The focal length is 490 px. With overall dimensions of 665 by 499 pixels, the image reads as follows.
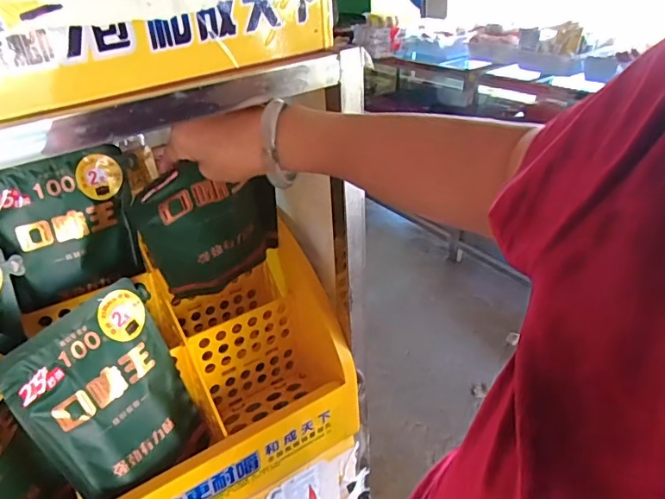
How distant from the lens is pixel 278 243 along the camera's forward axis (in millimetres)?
627

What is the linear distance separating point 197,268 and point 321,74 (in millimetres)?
255

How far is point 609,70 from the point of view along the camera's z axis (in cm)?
169.7

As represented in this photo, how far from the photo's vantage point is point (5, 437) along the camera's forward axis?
438 millimetres

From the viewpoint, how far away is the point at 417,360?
160.2 centimetres

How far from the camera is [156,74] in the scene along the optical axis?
0.35m

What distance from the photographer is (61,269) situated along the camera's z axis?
22.22 inches

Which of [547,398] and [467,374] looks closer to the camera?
[547,398]

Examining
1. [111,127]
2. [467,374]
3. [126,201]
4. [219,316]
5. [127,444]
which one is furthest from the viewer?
[467,374]

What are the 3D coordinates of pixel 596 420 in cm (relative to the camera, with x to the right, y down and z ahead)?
(8.2, 5.3, 16.1)

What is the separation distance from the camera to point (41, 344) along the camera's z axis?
447 mm

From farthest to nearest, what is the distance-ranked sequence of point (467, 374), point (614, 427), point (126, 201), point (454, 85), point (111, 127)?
point (454, 85) > point (467, 374) > point (126, 201) > point (111, 127) > point (614, 427)

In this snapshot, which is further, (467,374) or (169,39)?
(467,374)

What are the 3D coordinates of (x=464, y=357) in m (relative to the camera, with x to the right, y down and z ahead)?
(0.422, 0.350, 1.638)

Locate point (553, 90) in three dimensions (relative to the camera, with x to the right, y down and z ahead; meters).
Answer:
(0.717, -0.521, 1.682)

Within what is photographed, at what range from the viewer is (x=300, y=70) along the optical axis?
0.39m

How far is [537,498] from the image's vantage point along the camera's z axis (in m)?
0.16

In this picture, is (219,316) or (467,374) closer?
(219,316)

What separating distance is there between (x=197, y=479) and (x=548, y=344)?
452mm

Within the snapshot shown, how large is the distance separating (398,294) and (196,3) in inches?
64.95

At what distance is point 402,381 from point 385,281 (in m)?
0.45

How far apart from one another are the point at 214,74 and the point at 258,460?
41.9 cm

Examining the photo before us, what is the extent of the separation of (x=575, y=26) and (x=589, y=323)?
1809mm
